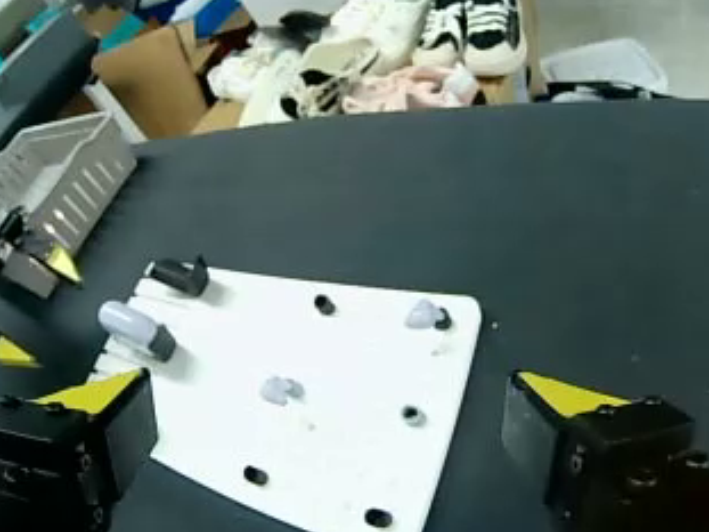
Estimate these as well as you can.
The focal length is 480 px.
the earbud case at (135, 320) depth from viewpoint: 32.5 cm
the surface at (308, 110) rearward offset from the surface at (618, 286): 57.5 cm
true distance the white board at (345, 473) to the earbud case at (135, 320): 18.5 cm
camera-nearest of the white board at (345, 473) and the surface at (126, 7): The white board at (345, 473)
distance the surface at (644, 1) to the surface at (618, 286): 197.7 cm
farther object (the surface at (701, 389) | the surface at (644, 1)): The surface at (644, 1)
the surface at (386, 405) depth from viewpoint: 27.0 cm
